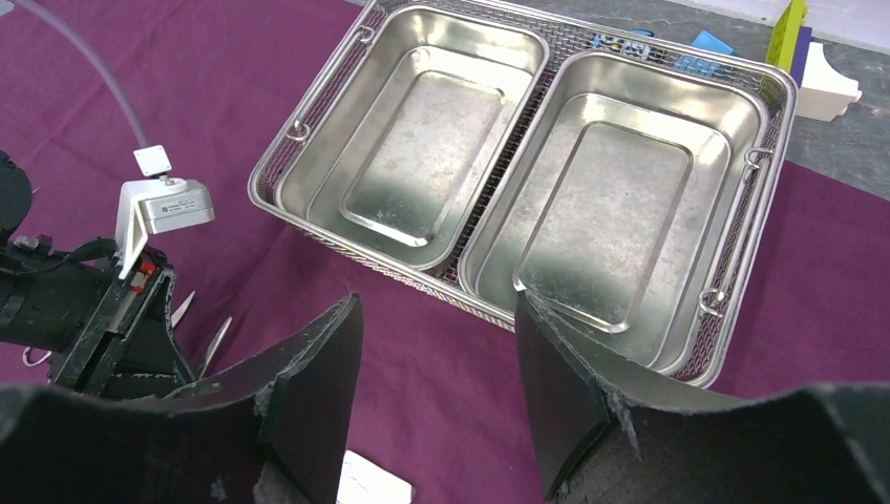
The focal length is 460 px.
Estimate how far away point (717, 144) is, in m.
0.37
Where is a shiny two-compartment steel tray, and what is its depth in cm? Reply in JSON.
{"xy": [332, 154], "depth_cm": 40.7}
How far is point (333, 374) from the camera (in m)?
0.11
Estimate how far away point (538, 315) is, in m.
0.12
